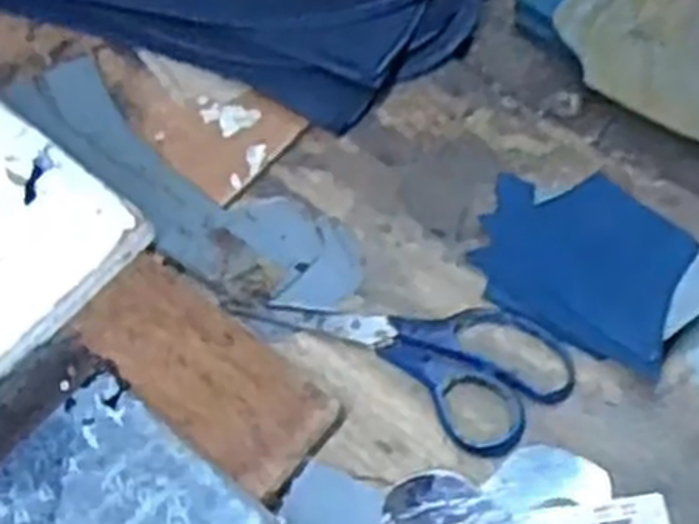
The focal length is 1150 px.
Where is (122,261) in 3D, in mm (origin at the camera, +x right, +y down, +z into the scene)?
(-116, -1, 595)

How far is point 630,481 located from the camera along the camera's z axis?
53.8 cm

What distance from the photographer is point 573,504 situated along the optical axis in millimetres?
527

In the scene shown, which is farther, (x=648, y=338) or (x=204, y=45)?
(x=204, y=45)

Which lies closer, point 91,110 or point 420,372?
point 420,372

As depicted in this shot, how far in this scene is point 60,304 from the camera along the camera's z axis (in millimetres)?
582

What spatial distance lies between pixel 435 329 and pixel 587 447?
0.093 m

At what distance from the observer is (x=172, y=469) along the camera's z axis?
53.9 cm

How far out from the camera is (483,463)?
548 millimetres

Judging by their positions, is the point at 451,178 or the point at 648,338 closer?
the point at 648,338

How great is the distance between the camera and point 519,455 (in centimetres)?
54.6

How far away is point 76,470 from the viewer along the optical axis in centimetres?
54.7

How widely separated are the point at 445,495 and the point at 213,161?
0.237 meters

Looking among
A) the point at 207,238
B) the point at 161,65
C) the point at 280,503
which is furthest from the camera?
the point at 161,65

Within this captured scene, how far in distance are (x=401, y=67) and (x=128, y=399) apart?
0.250m

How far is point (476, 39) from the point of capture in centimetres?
71.0

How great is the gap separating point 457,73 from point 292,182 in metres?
0.121

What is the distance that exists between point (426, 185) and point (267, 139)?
9.7 cm

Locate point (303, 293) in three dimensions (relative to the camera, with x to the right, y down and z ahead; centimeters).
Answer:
(-2.4, 1.6, 60.5)

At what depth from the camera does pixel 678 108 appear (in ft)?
2.052

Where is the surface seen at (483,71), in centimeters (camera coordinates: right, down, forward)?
(8.1, -11.5, 69.0)

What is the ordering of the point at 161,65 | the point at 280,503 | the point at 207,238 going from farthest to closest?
1. the point at 161,65
2. the point at 207,238
3. the point at 280,503

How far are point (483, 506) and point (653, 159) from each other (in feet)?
0.749
